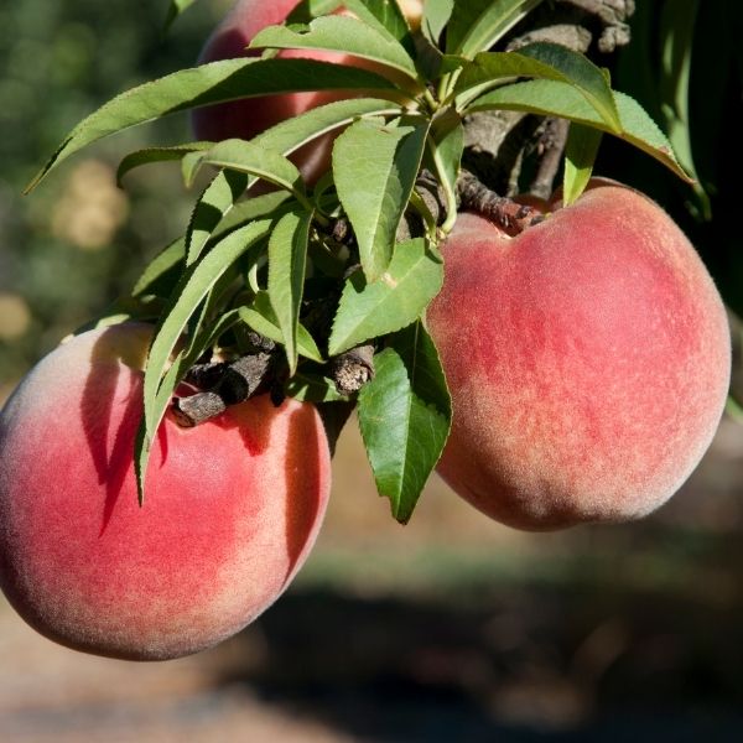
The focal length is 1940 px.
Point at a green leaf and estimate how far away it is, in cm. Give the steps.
Position in the image: (212, 92)
Edges: (26, 188), (383, 77)
Size in the image = sqrt((383 - 26)^2 + (188 - 77)^2) = 374 px
Real size: about 8.1 cm
Depth = focal length * real size / size in the image = 1940 * 8.1 / 374 = 42.0 cm
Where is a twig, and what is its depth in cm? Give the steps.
Position in the image: (495, 206)
Edges: (457, 185), (536, 223)
Size in the image = sqrt((536 - 457)^2 + (223 - 185)^2) = 88 px
Real size: about 2.0 cm
Depth = focal length * real size / size in the image = 1940 * 2.0 / 88 = 44.1 cm
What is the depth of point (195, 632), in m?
0.439
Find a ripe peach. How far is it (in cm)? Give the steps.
Position in the image: (577, 360)
Edges: (552, 526), (604, 182)
Size in the image = sqrt((604 - 552)^2 + (526 - 182)^2) = 348 px
Real size: about 7.7 cm
Depth = focal length * real size / size in the image = 1940 * 7.7 / 348 = 42.9 cm
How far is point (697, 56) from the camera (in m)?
0.542
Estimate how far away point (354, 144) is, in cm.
39.4
